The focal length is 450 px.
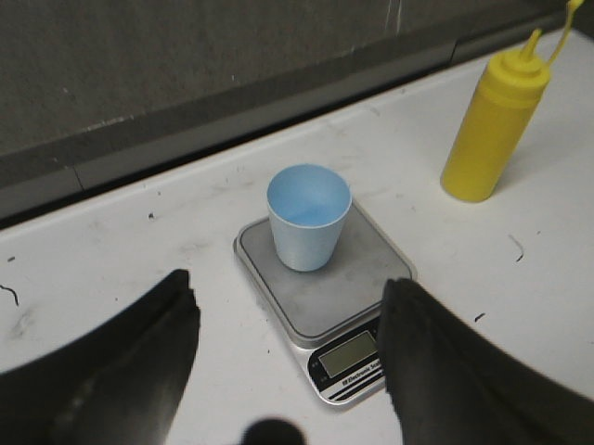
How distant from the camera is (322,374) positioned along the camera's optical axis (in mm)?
394

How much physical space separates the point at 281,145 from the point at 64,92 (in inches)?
10.56

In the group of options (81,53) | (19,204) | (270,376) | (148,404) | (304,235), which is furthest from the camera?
(19,204)

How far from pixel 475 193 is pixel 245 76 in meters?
0.315

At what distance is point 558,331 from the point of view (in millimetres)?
451

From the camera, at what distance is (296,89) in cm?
60.6

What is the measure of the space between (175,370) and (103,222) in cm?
46.8

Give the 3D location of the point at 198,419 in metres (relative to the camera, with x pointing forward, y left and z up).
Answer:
(0.385, 0.083, -0.183)

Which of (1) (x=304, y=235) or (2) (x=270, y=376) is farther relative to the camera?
(2) (x=270, y=376)

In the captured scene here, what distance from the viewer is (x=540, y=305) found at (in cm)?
47.1

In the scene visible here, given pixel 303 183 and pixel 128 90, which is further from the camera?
pixel 128 90

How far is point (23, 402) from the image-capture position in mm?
62

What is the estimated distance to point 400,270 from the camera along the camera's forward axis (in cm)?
45.1

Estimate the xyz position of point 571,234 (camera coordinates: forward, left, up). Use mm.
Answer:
(537, -320, -38)

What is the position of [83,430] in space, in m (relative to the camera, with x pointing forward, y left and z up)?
(0.064, 0.030, -0.032)

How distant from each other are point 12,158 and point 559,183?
25.20 inches

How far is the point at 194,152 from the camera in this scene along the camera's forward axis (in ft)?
1.958

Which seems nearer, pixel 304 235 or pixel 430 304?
pixel 430 304

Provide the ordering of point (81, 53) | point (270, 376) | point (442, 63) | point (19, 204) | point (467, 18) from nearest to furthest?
point (270, 376) < point (81, 53) < point (19, 204) < point (467, 18) < point (442, 63)

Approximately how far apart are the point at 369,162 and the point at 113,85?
1.068ft

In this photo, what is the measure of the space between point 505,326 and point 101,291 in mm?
405

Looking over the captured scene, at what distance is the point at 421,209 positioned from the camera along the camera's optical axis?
555 mm

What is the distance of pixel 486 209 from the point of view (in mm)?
558
